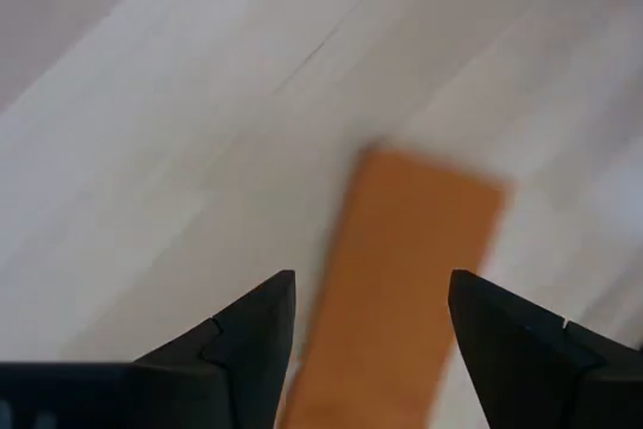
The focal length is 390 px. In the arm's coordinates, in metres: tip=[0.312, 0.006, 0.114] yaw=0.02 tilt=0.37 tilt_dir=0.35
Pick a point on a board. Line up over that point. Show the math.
Board: pixel (407, 286)
Going straight down, the gripper lands at: (272, 206)
Error right in the image ≈ 0.089 m
Error up in the image ≈ -0.062 m
Image right, in the arm's axes = (cos(yaw), sin(yaw)) = (cos(0.02), sin(0.02)) = (1.000, 0.020)
Image up, in the arm's axes = (-sin(yaw), cos(yaw)) = (-0.020, 1.000)
Move = error right · image right + error up · image up = 0.089 · (1.000, 0.020) + (-0.062) · (-0.020, 1.000) = (0.090, -0.060) m
Goal = tip + move = (0.312, 0.006) + (0.090, -0.060) = (0.402, -0.054) m
Length of the move = √(0.090² + (-0.060)²) = 0.108 m
Lined up to begin with (within 0.02 m)? 0.108 ≥ 0.02, so no
